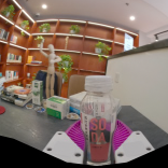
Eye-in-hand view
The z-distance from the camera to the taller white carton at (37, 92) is 45.7 centimeters.
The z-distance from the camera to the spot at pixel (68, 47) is 233.7 centimeters.
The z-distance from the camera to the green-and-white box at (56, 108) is 37.2 centimeters.
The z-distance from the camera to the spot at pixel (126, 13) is 151.8 centimeters.
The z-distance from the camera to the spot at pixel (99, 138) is 9.7 centimeters.
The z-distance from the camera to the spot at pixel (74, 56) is 238.4 centimeters.
